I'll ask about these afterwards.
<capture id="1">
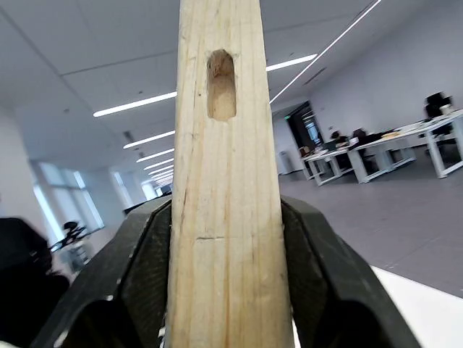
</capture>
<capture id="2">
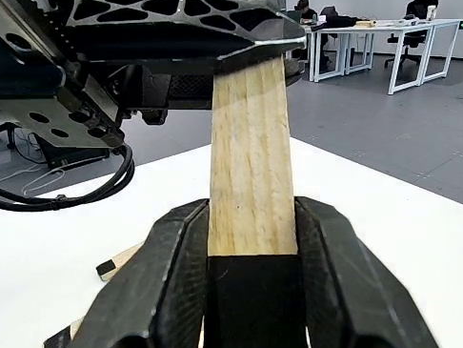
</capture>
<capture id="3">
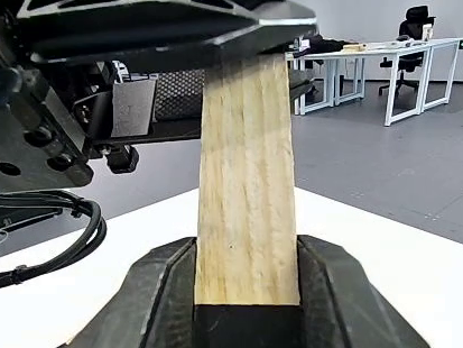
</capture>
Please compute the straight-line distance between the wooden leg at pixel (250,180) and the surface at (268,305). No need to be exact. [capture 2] 4 cm.
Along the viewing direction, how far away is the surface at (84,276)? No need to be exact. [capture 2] 37 cm.
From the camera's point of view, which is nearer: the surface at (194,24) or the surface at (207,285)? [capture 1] The surface at (207,285).
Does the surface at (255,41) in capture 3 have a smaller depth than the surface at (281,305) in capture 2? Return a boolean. False
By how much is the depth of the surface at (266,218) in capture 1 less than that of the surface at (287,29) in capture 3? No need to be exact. 4 cm.
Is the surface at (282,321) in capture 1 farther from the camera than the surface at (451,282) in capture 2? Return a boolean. False
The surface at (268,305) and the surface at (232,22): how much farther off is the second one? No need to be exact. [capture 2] 3 cm.
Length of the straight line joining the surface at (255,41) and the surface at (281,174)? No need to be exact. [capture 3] 4 cm.
